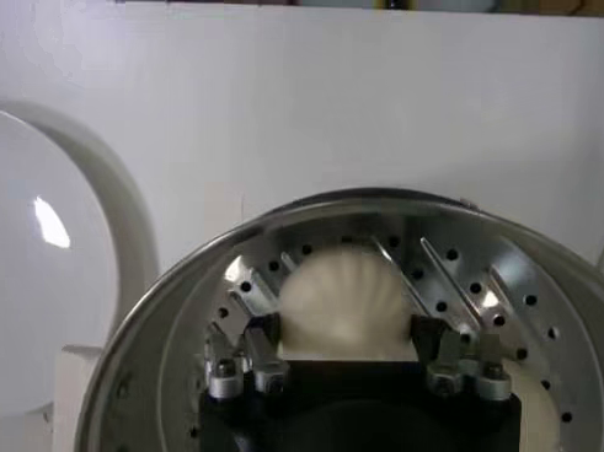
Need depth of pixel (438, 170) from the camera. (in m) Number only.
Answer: 0.371
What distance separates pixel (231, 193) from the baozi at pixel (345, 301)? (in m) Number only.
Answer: 0.213
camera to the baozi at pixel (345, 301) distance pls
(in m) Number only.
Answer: 0.225
